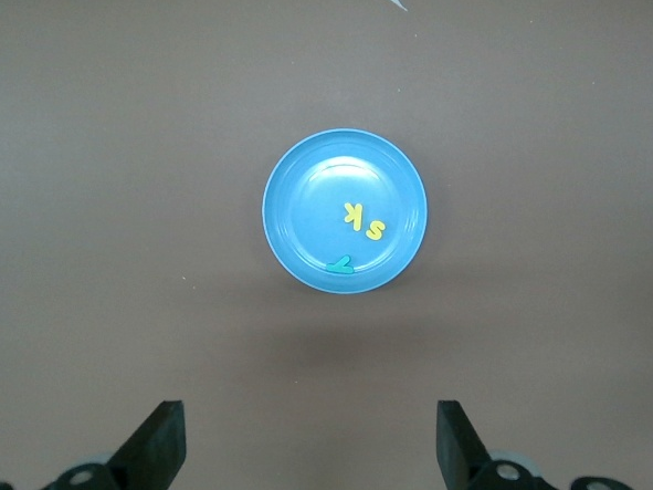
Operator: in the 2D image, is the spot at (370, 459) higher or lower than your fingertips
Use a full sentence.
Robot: The spot at (370, 459) is lower in the 2D image.
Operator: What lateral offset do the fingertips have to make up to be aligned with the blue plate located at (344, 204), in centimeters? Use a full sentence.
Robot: Lining my fingers up with the blue plate located at (344, 204) takes a sideways move of 1.6 cm right.
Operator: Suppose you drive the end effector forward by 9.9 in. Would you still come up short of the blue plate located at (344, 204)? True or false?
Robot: True
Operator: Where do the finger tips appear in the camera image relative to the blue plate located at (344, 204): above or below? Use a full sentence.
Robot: The finger tips appear below the blue plate located at (344, 204) in the camera image.
